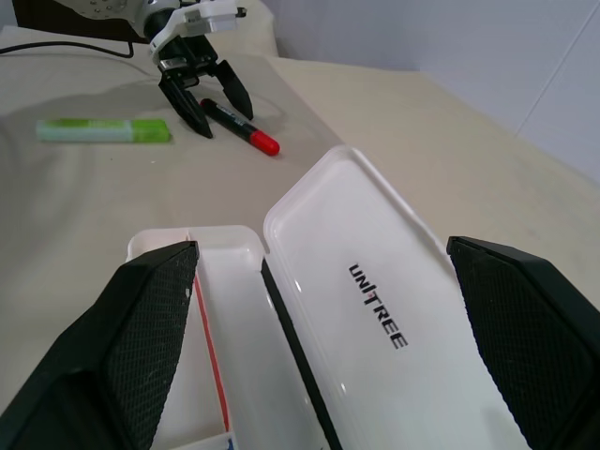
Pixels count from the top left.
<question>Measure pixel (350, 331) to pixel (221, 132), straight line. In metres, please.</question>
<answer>Approximately 0.278 metres.</answer>
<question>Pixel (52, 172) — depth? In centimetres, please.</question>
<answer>Its depth is about 27.4 centimetres.</answer>
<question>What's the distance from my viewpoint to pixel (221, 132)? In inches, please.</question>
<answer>It's 15.3 inches away.</answer>
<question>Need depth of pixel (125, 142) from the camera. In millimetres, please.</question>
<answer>Depth: 329 millimetres.</answer>
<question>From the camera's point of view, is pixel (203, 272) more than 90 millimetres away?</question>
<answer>Yep.</answer>
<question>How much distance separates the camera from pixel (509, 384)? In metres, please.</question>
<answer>It's roughly 0.073 metres from the lens.</answer>
